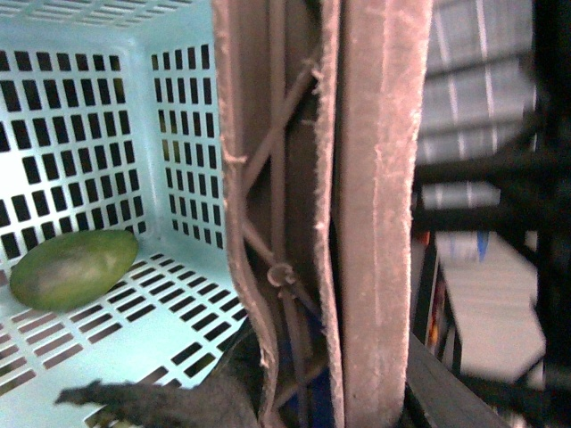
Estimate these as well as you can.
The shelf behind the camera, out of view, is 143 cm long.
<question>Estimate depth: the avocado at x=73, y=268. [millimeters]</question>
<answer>274 mm</answer>
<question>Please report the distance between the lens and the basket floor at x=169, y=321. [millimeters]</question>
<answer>283 mm</answer>
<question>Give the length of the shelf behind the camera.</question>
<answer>The shelf behind the camera is 143 cm long.</answer>
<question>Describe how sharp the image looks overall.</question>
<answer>Somewhat blurry and soft.</answer>
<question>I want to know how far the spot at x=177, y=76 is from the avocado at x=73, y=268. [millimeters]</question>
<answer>178 mm</answer>
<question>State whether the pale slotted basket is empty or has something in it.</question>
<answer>The basket has something in it.</answer>
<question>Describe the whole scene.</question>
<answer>A pale plastic basket with rows of slots holds a green, rounded item that looks like an avocado. A brownish strip with reddish-brown edges runs down the middle of the view, with dark gripper parts at the bottom. The right side shows dark, blurry shapes against a lighter grey background.</answer>
